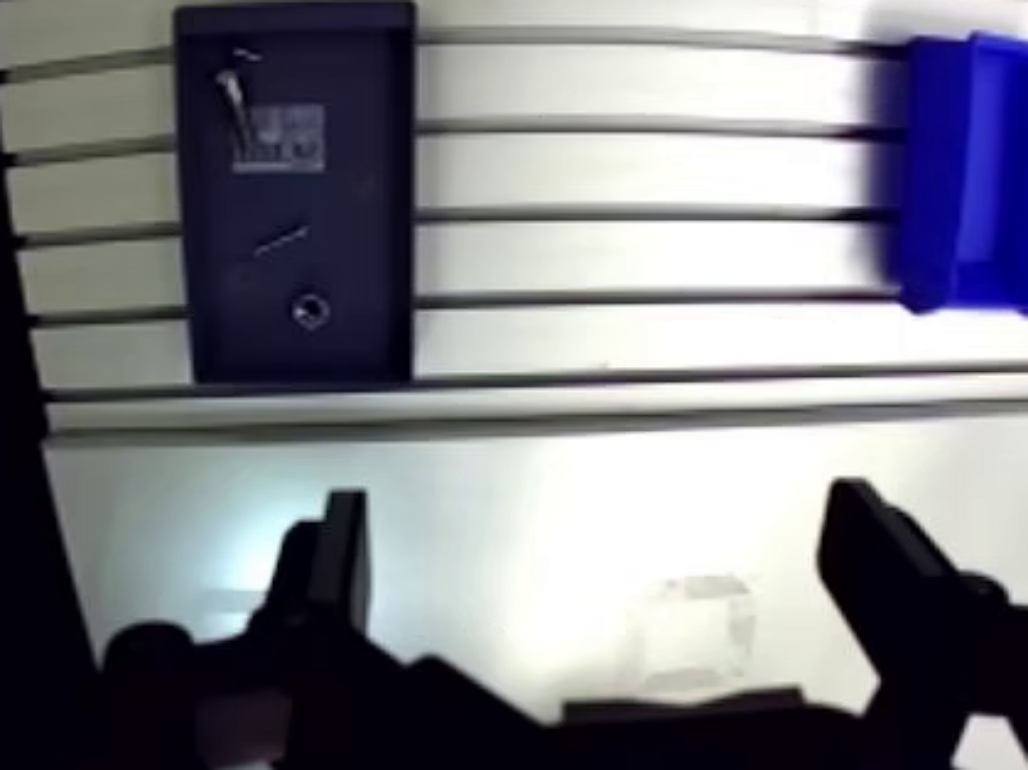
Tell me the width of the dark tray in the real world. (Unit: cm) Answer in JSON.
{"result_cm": 12.7}
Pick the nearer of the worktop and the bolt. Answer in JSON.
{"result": "bolt"}
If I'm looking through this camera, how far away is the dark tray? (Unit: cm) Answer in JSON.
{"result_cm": 50.6}
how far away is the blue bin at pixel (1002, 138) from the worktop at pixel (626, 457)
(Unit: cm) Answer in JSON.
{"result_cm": 31.7}
